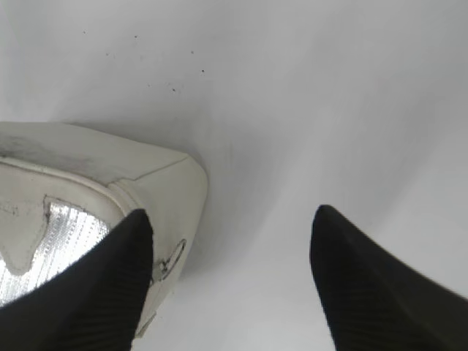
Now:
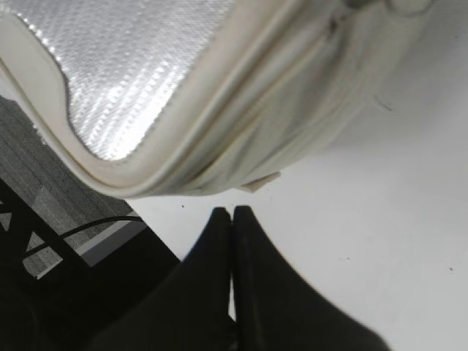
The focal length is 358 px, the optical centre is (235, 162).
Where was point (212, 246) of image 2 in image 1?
on the gripper
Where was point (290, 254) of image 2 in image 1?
out of view
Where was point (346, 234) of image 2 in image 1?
out of view
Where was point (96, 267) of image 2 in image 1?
out of view
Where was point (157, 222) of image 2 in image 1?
out of view
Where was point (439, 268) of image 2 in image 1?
out of view
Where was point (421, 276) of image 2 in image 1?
out of view
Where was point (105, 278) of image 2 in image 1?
out of view
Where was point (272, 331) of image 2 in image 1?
on the gripper
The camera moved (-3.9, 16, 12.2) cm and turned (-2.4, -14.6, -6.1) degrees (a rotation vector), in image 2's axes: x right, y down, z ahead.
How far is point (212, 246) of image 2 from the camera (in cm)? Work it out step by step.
Same point in image 1: it moves with the camera, so can't triangulate
Depth by eye ≈ 9.2 cm
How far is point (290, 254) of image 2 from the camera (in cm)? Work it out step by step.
Same point in image 1: out of view, so can't triangulate
Depth by eye ≈ 24.3 cm
